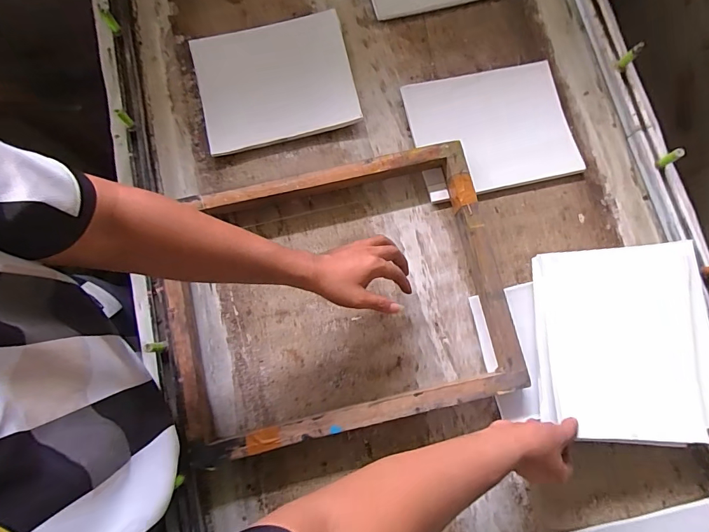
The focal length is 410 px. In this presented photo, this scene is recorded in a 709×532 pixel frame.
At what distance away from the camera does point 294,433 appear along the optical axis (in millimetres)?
580

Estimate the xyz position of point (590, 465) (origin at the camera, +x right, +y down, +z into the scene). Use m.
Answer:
(0.349, 0.295, 0.611)

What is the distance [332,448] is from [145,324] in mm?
352

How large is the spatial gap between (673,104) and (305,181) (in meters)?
0.980

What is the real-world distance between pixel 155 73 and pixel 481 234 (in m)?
0.621

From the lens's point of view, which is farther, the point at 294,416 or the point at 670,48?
the point at 670,48

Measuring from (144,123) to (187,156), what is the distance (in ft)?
0.308

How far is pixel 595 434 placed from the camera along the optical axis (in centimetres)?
56.2

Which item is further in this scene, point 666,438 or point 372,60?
point 372,60

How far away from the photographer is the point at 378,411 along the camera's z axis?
589 mm

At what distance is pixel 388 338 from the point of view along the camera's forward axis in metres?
0.657

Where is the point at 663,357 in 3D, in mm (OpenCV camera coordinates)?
(453, 134, 605)

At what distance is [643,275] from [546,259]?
145 mm

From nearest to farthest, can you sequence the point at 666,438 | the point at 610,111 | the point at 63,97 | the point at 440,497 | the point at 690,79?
the point at 440,497
the point at 666,438
the point at 610,111
the point at 690,79
the point at 63,97

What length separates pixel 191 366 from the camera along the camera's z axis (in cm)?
59.0

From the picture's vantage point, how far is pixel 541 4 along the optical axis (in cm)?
77.4

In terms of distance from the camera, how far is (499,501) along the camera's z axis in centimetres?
60.3

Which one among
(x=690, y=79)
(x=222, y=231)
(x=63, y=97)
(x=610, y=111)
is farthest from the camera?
(x=63, y=97)

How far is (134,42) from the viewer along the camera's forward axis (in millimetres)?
731

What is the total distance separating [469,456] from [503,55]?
663 mm

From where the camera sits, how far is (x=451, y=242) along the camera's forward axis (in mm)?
694

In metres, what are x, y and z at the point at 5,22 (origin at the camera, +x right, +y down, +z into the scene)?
(-0.980, -0.683, 1.160)
